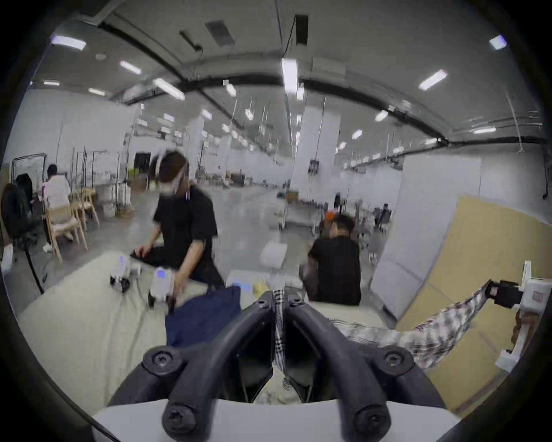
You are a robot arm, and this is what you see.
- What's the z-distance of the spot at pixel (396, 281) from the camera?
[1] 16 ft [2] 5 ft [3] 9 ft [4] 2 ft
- 2
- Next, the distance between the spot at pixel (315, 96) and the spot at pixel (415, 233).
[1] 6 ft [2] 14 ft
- 2
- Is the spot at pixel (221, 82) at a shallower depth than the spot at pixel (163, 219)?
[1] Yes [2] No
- 2
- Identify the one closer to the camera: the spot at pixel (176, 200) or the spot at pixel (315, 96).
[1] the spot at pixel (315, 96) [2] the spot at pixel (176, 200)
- 2
